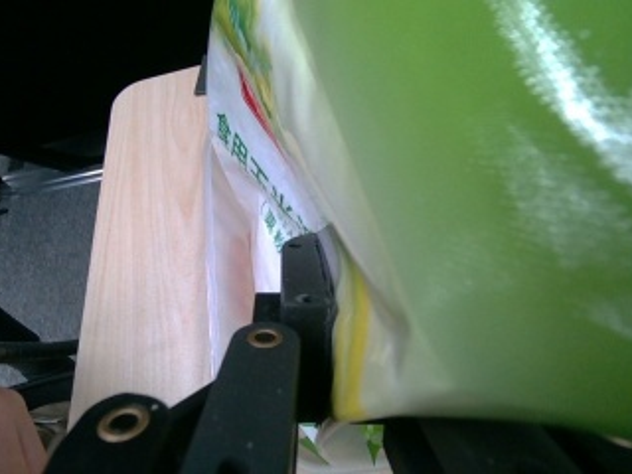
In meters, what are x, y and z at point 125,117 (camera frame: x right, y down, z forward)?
(-0.151, -0.095, 0.328)

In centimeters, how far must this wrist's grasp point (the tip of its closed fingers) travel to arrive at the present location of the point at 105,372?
18.1

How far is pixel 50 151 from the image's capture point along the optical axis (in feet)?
3.748

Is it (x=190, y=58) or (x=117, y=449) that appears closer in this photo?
(x=117, y=449)

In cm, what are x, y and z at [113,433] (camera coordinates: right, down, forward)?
(-2.6, 2.6, 5.4)

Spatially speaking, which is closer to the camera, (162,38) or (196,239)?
(196,239)

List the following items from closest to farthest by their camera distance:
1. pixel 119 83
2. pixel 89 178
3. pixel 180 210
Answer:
pixel 180 210
pixel 119 83
pixel 89 178

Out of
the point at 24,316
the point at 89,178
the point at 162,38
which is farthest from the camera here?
the point at 89,178

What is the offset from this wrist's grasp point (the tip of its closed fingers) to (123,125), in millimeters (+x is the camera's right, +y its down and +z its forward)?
(-150, -96, 212)

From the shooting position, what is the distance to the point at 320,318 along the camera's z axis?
0.266 feet

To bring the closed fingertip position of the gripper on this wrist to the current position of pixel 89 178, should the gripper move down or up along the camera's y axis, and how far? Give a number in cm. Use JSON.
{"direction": "up", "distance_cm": 17.2}

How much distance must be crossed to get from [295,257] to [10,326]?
0.422 meters

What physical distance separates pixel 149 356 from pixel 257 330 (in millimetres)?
187

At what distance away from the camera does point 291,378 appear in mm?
63

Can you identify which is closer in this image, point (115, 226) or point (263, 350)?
point (263, 350)

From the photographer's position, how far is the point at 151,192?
289 mm

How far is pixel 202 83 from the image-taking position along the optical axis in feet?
1.078

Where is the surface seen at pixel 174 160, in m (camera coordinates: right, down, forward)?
(-0.101, -0.054, 0.299)

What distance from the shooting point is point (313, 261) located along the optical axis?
9.5 centimetres

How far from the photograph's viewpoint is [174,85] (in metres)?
0.336

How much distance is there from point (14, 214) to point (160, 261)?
1150 millimetres

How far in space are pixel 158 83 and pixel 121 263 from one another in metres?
0.161

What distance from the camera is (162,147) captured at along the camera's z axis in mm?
307

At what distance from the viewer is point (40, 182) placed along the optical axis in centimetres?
116.7

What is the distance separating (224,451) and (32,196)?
1363 millimetres

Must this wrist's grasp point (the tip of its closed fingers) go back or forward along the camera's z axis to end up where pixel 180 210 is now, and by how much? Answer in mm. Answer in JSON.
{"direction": "forward", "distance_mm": 166}

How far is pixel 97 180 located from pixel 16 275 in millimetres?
322
